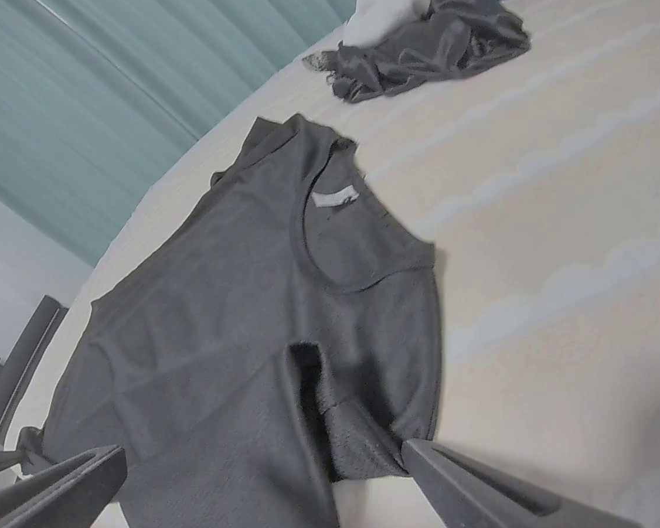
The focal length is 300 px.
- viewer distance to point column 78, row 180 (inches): 63.4
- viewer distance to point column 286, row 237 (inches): 9.6
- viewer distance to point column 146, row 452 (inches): 6.9
